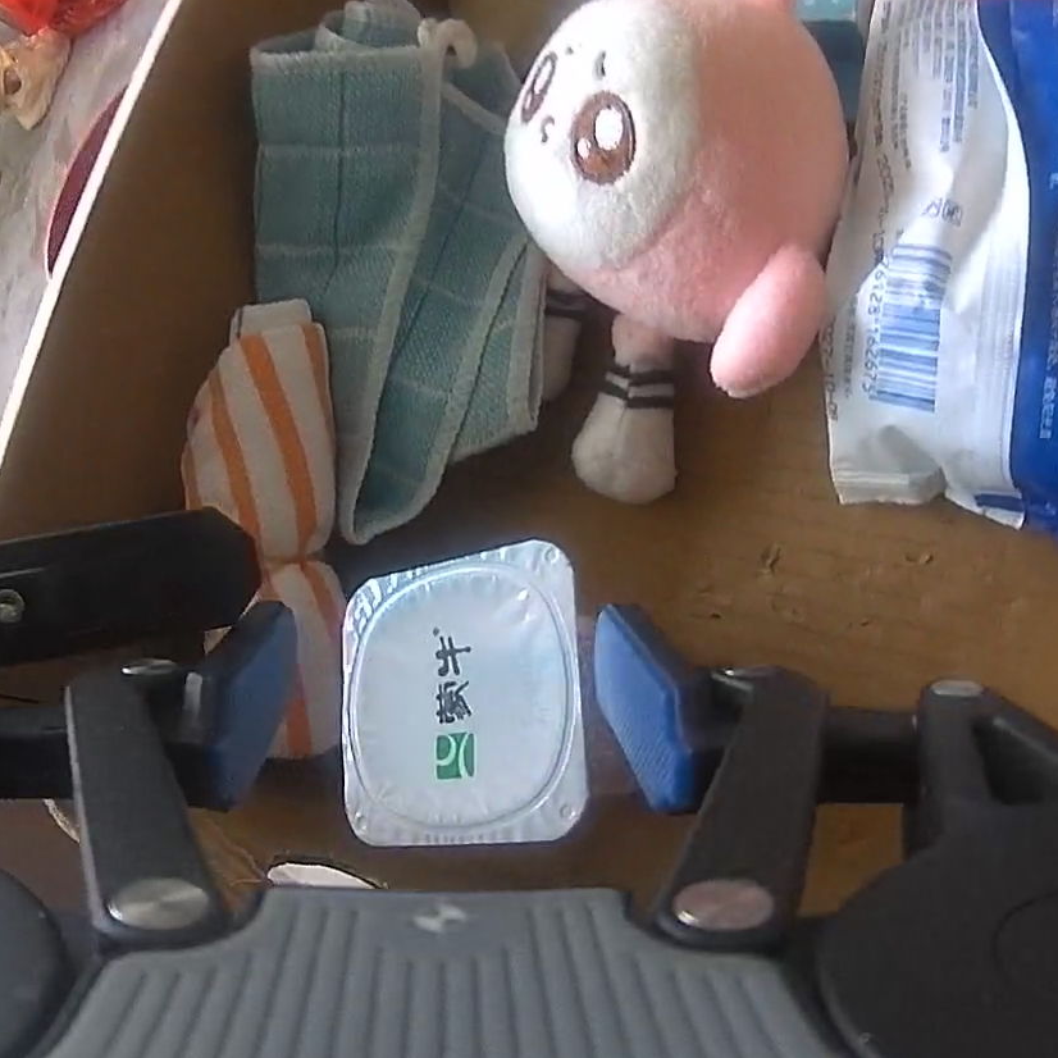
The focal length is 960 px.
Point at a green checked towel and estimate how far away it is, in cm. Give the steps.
Location: (388, 222)
Edge pixels: (361, 0), (430, 495)
Apparent span = sqrt((430 - 361)**2 + (495 - 0)**2) = 500 px
Actual span ~ 16.0 cm
Depth = focal length * actual span / apparent span = 960 * 16.0 / 500 = 30.7 cm
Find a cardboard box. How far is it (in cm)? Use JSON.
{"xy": [118, 401], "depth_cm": 29.5}
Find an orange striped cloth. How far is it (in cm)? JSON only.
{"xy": [260, 424], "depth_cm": 28.8}
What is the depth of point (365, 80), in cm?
28.7
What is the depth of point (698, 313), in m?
0.23
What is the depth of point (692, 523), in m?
0.26
